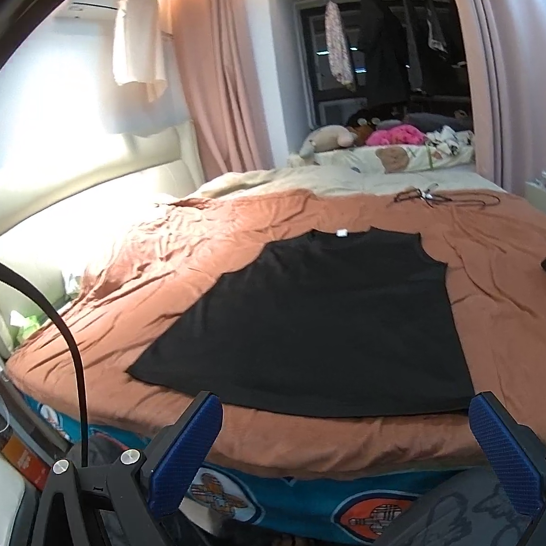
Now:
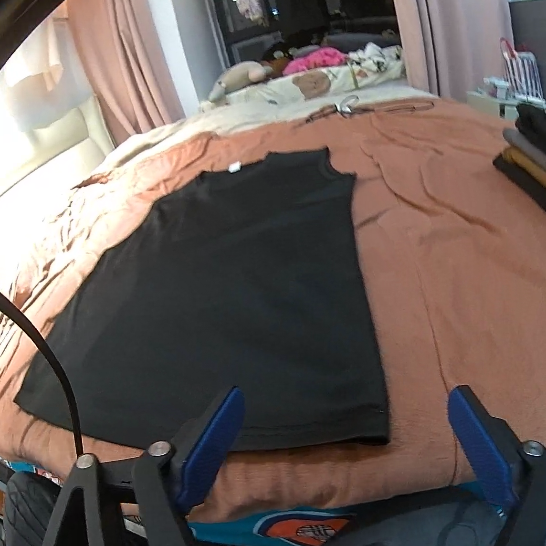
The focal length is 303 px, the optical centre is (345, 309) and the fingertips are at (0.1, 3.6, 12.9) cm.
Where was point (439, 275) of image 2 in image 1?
[501, 339]
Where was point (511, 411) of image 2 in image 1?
[535, 420]
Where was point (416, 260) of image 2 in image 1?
[488, 329]
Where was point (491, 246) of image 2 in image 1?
[532, 325]
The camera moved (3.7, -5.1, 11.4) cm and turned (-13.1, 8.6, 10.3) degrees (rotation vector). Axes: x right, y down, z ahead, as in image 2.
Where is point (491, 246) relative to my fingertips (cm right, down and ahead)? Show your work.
Match in image 1: (532, 325)
Lens distortion: too large to triangulate
Depth by eye ≈ 24.3 cm
Right of the camera ≈ 13.0 cm
Down from the camera ≈ -5.6 cm
From the fingertips = (right, down, depth) − fingertips = (13.0, -5.6, 24.3) − (0.1, 3.6, 12.9) = (12.9, -9.2, 11.4) cm
Would closing now pinch that exact spot? no
